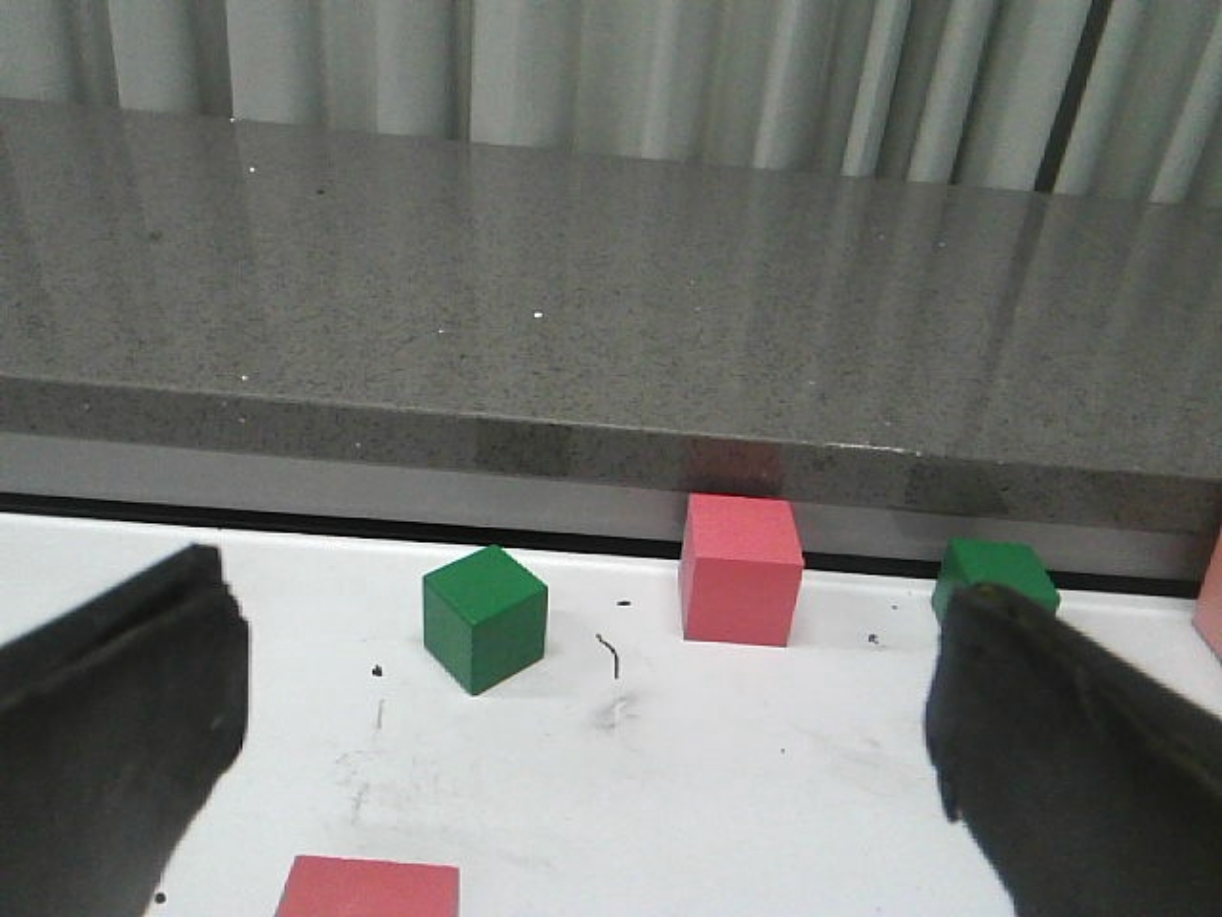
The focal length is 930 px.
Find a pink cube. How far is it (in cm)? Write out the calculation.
Position in the image: (739, 568)
Opposite edges: (735, 643), (746, 500)
Apparent size = √((746 − 735)² + (643 − 500)²) = 143 px
True size ≈ 8.0 cm
Depth = focal length × true size ÷ apparent size = 930 × 8.0 ÷ 143 = 52.0 cm
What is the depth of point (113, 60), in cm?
106.5
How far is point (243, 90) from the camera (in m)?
1.050
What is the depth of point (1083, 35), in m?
1.048
